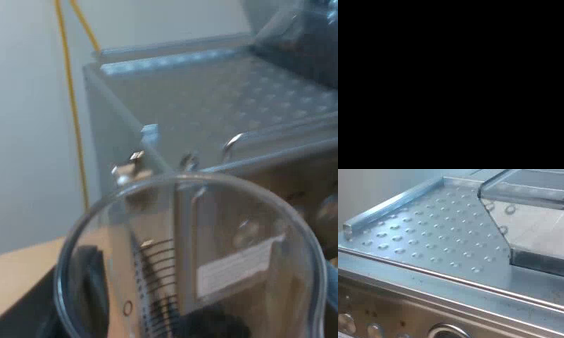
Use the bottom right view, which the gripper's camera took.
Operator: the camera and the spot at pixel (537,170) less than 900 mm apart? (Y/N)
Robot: Y
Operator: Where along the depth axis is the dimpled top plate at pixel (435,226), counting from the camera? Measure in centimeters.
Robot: The depth is 42.7 cm.
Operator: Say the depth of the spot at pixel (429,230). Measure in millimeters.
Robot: 420 mm, roughly.
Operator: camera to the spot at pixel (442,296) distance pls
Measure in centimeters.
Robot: 31.5 cm or so.
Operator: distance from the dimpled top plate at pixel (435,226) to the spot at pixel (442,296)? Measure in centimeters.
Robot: Around 12.5 cm.
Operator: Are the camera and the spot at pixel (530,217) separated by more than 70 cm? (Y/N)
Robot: N
